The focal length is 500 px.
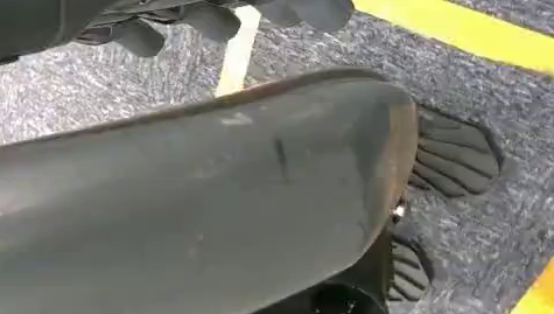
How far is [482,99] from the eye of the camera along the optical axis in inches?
22.65

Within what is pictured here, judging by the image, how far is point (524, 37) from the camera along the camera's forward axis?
1.767 ft

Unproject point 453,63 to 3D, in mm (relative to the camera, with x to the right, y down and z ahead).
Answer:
(194, -105, 579)

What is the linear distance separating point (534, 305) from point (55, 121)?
0.907 metres

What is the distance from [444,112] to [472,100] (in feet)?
0.108

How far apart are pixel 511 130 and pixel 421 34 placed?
0.468ft

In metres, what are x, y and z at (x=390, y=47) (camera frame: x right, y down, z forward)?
(0.132, -0.131, 0.609)

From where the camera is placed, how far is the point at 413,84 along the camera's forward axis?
0.607m

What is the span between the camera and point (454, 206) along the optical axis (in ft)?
2.053

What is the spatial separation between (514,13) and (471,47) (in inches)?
2.05

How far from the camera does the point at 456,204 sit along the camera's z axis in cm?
62.3

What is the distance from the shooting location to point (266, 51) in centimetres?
70.1

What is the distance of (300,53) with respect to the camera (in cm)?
67.3

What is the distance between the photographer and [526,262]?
0.602m

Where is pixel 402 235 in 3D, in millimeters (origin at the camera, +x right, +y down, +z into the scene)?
(160, 101, 672)

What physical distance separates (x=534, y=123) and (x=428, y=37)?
0.470ft

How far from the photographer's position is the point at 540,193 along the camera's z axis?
57.3 centimetres
